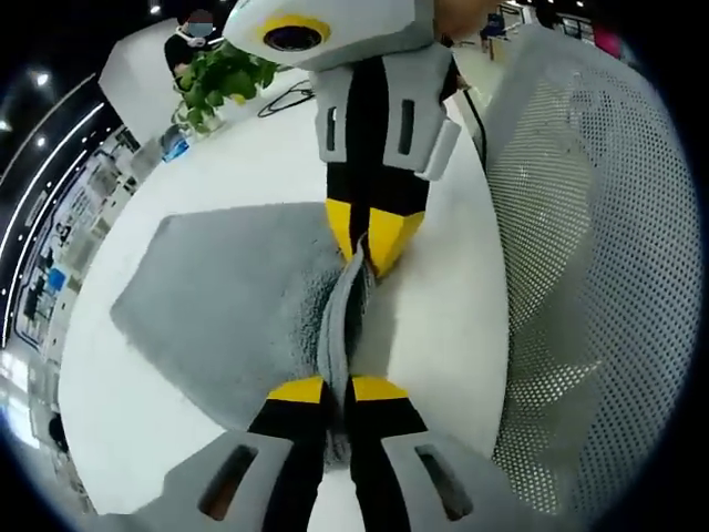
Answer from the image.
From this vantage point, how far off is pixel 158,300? 189 millimetres
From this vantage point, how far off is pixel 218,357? 138 millimetres
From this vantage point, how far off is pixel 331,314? 125 millimetres
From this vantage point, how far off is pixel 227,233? 207 millimetres
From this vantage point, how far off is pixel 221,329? 150 millimetres
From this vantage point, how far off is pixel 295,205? 202 millimetres
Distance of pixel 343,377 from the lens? 103 millimetres
